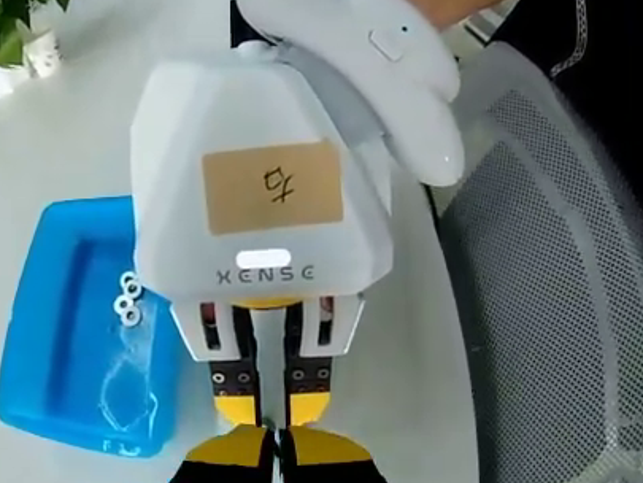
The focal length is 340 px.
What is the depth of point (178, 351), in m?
0.22
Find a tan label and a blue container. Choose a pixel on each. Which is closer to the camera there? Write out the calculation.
Tan label: pixel (277, 186), depth ≈ 5.8 cm
Blue container: pixel (86, 382), depth ≈ 20.9 cm
Comparison: 5.8 < 20.9
Answer: tan label
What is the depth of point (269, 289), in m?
0.07
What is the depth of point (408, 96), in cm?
5.1
